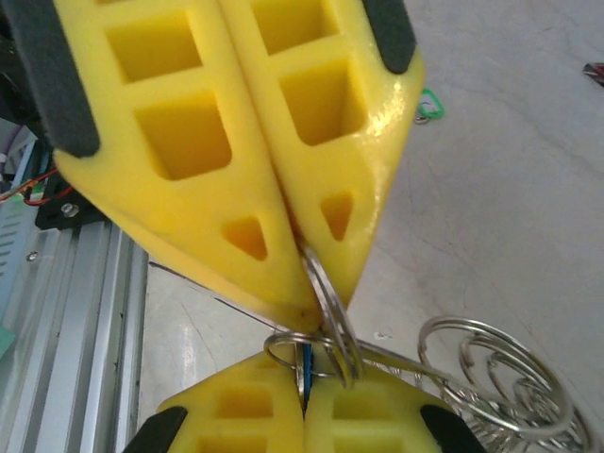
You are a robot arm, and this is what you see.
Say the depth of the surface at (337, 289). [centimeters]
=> 5.2 centimeters
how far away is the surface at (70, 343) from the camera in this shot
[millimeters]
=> 269 millimeters
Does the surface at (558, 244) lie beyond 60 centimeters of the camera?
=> Nope
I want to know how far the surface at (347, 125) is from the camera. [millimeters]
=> 59 millimeters
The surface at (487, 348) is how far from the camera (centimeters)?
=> 22.8 centimeters
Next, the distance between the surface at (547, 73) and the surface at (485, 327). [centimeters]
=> 28.8 centimeters
